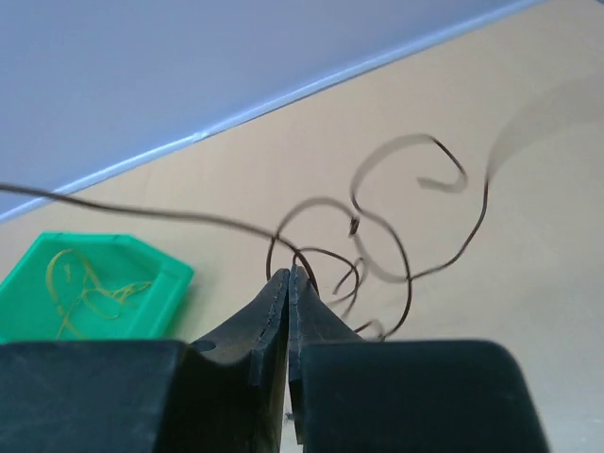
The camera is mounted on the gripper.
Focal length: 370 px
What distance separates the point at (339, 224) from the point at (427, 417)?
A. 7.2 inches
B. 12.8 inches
B
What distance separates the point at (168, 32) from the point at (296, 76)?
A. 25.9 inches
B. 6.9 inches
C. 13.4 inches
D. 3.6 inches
B
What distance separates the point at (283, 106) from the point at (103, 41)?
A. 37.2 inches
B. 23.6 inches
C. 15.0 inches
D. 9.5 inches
D
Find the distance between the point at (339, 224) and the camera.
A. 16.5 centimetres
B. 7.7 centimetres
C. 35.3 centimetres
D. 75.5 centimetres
C
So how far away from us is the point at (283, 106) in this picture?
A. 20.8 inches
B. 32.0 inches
A
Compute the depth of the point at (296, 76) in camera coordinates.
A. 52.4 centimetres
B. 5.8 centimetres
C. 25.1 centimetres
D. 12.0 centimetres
A
